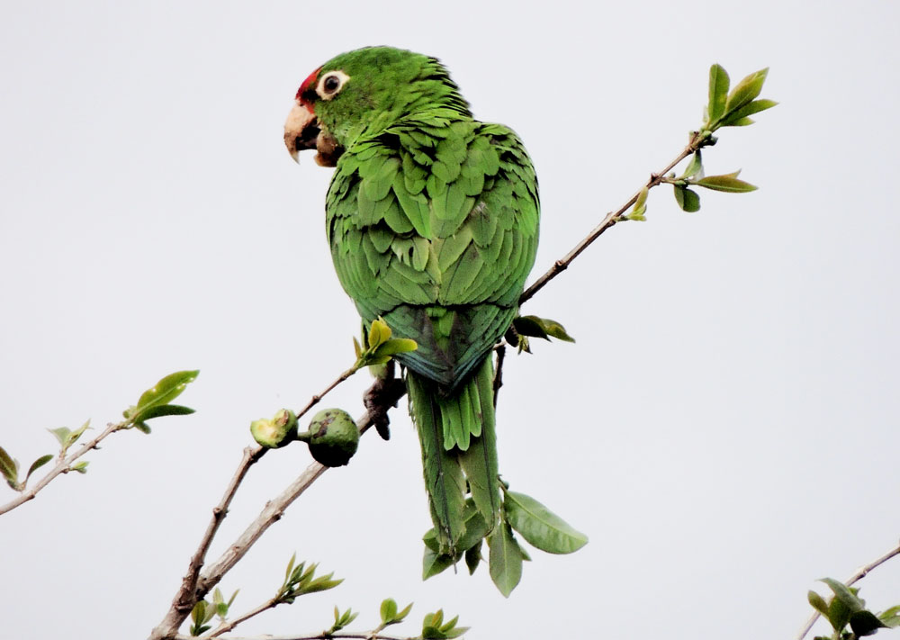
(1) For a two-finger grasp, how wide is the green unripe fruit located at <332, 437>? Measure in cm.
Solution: Around 3.1 cm
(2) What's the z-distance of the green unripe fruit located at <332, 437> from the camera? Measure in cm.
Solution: Around 72.4 cm
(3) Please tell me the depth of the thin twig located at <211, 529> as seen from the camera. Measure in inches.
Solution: Around 26.2 in
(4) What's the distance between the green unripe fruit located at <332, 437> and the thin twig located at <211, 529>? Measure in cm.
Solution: Around 9.1 cm
